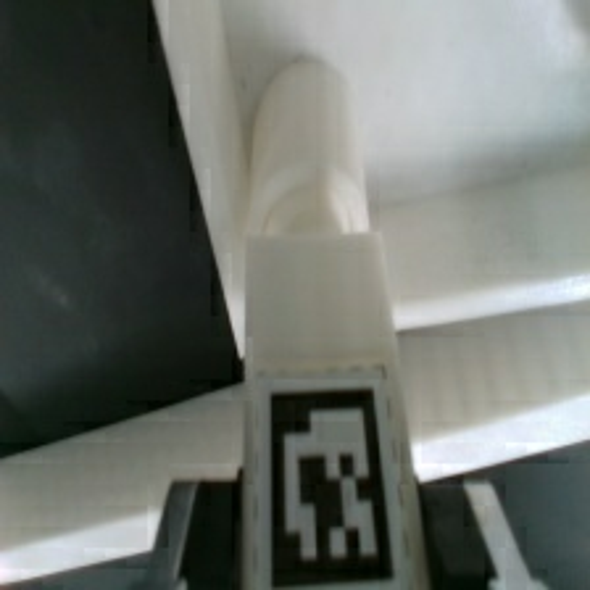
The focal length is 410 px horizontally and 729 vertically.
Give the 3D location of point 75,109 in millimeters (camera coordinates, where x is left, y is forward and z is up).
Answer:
(69, 128, 31)

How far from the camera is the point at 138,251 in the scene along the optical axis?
15.6 cm

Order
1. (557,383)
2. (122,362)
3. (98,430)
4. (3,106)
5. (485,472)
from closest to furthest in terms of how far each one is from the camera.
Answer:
(3,106), (557,383), (122,362), (98,430), (485,472)

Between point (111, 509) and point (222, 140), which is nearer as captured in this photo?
point (222, 140)

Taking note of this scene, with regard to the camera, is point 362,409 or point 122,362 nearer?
point 362,409

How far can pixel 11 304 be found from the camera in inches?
6.58

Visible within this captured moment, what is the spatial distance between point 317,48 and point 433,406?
0.296 feet

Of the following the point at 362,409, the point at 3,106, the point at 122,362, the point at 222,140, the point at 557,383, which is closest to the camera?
the point at 362,409

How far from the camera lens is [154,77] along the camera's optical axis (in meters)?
0.124

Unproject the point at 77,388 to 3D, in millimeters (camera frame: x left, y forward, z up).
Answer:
(103, 193, -26)

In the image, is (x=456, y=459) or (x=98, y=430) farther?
(x=98, y=430)

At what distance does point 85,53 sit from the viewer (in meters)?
0.121

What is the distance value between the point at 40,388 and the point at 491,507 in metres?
0.193

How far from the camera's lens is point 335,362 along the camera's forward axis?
7.4 cm

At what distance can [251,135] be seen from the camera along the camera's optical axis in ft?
0.410

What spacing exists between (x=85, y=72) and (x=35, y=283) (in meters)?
0.065

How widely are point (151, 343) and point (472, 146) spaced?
0.440 feet

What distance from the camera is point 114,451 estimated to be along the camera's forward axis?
0.200m

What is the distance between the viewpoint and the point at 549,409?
0.491 feet

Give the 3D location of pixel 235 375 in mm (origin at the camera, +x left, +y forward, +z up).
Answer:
(29, 192, -22)

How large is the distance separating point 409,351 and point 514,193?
2.13 inches

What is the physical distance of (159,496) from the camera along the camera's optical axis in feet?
0.607

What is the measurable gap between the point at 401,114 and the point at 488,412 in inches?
2.87
